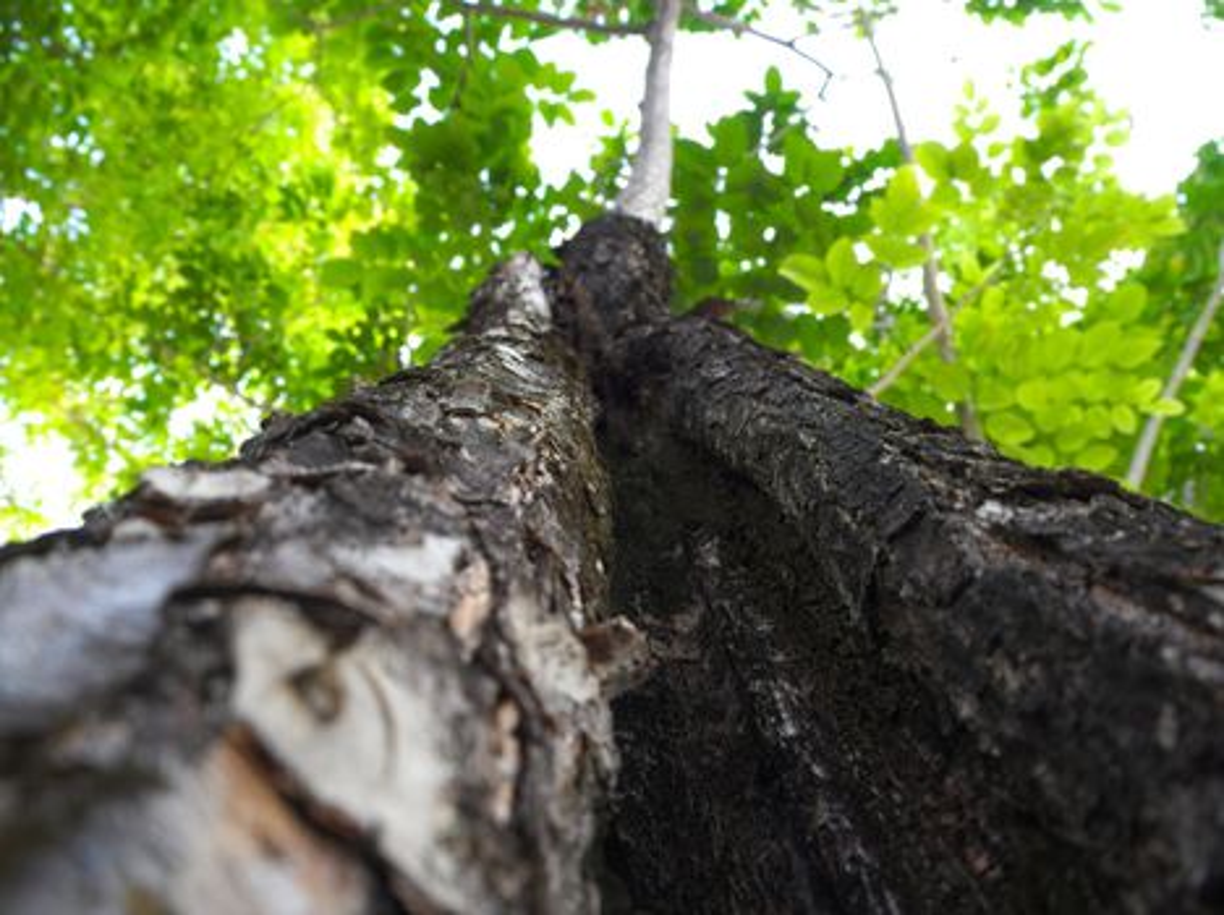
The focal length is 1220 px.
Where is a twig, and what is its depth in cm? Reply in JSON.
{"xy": [929, 338], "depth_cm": 275.0}
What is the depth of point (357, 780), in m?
1.121
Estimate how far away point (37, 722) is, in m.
1.090
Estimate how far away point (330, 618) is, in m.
1.183
